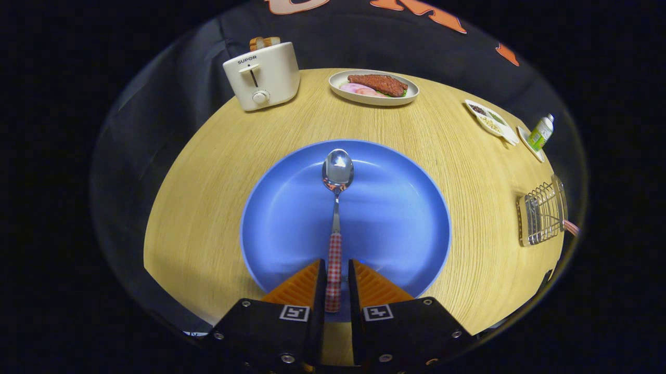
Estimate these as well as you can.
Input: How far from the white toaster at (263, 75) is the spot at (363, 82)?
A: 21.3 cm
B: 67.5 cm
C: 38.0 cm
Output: A
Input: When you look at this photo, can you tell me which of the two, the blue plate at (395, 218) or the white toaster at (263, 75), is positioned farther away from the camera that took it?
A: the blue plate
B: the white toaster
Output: B
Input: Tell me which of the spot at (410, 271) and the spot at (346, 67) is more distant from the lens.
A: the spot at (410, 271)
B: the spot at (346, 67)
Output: B
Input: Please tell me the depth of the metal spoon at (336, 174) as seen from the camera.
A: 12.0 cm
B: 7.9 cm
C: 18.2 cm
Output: C
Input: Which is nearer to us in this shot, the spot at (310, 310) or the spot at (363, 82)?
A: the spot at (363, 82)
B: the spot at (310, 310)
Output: B
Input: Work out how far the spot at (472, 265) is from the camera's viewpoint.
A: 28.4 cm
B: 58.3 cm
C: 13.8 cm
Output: C
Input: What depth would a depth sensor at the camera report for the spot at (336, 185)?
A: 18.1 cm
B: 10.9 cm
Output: A
